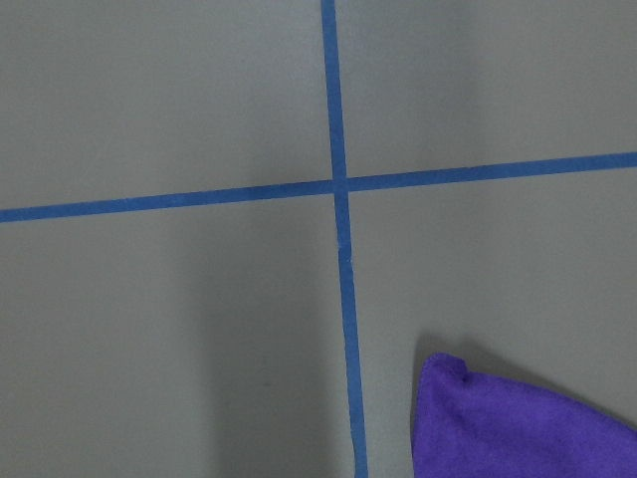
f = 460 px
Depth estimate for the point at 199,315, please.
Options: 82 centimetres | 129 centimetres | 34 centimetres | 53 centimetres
34 centimetres

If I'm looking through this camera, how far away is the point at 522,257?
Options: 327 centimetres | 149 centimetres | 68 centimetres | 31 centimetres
31 centimetres

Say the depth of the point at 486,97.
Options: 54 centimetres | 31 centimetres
31 centimetres

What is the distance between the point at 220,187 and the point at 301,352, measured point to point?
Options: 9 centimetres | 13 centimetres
13 centimetres

